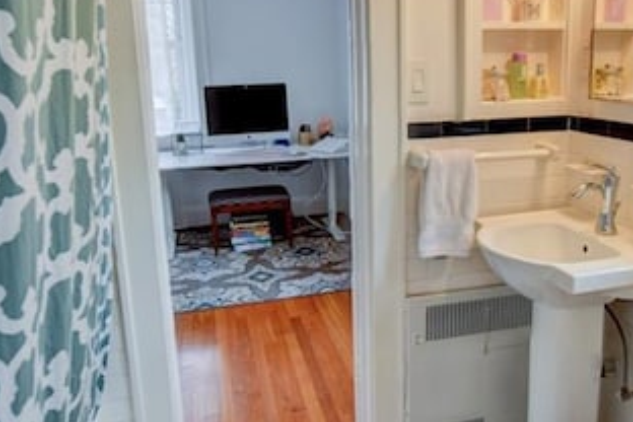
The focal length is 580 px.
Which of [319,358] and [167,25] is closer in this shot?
[319,358]

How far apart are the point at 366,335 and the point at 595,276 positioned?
79cm

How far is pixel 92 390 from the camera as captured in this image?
1.28 meters

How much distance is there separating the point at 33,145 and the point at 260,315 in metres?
2.47

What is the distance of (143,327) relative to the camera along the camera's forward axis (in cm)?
174

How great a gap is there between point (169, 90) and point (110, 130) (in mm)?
2937

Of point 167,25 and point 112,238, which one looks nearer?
point 112,238

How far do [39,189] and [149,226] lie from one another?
32.2 inches

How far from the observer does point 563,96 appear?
179 centimetres

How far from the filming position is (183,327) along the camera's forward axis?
3109 mm

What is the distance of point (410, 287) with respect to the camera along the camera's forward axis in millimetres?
1835

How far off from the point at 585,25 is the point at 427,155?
0.67 meters

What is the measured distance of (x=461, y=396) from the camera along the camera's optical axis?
6.47 feet

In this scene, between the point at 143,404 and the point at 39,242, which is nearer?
the point at 39,242

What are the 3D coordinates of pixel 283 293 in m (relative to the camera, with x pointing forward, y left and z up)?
(3.45, 0.17, -0.47)

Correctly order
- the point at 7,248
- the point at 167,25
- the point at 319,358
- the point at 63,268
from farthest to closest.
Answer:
1. the point at 167,25
2. the point at 319,358
3. the point at 63,268
4. the point at 7,248

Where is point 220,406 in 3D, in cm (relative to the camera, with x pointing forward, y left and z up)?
(246, 38, -79)

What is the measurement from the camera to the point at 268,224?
13.8ft

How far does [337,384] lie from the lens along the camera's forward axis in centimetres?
254

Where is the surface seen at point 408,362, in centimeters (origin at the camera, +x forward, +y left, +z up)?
(190, -31, -49)

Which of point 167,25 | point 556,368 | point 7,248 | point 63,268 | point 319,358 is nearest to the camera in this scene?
point 7,248

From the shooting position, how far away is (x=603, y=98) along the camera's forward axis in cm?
165

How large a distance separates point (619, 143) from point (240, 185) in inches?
132
